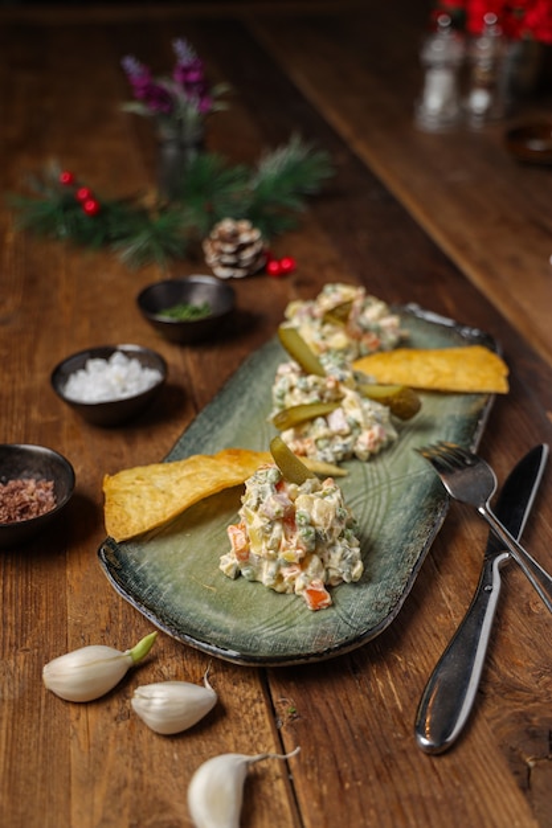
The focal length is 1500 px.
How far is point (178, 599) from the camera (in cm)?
73.8
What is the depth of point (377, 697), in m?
0.70
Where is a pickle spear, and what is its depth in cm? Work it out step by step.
Pixel: (302, 414)
Opposite edges: (273, 422), (340, 404)
Apparent size = sqrt((340 - 273)^2 + (422 - 404)^2) = 69 px
Physical size ≈ 3.9 cm
Distance from the camera = focal length * physical size / apparent size = 1500 * 3.9 / 69 = 84.8 cm
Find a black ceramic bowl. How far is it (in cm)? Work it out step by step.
Pixel: (114, 404)
Opposite edges: (54, 390), (166, 378)
Apparent size = sqrt((166 - 54)^2 + (390 - 378)^2) = 113 px
Physical size ≈ 6.7 cm
Distance from the camera = focal length * physical size / apparent size = 1500 * 6.7 / 113 = 88.9 cm
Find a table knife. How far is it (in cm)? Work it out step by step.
Pixel: (478, 619)
Opposite edges: (428, 751), (542, 445)
Apparent size = sqrt((542 - 428)^2 + (751 - 445)^2) = 327 px
Physical size ≈ 15.5 cm
Distance from the camera = focal length * physical size / apparent size = 1500 * 15.5 / 327 = 71.1 cm
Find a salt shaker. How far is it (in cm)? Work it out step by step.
Pixel: (441, 78)
Opposite edges: (436, 131), (446, 15)
Apparent size = sqrt((446 - 436)^2 + (131 - 15)^2) = 116 px
Physical size ≈ 11.5 cm
Distance from the camera = focal length * physical size / apparent size = 1500 * 11.5 / 116 = 148.7 cm
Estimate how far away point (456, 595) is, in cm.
76.1
